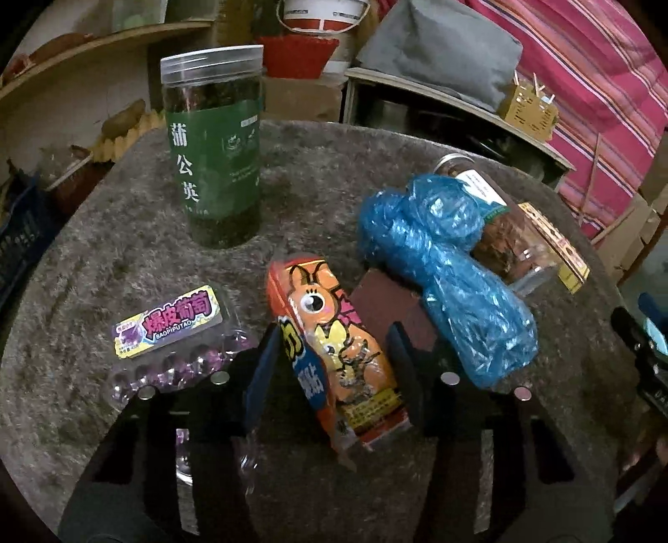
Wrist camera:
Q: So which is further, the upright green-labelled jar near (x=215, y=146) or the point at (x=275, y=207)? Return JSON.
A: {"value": "point at (x=275, y=207)"}
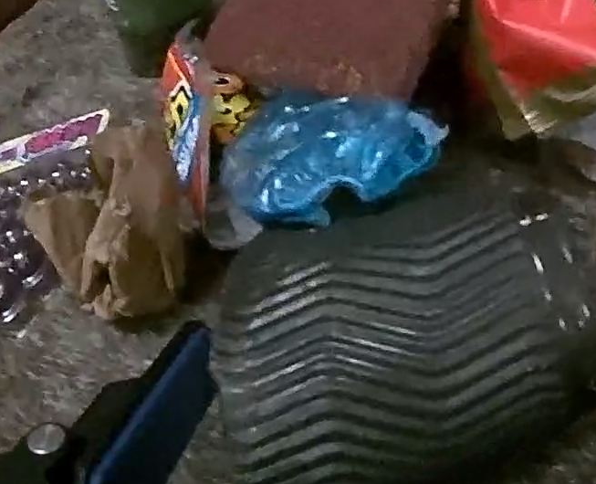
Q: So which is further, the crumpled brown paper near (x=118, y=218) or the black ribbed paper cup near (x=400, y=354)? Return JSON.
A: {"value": "crumpled brown paper"}
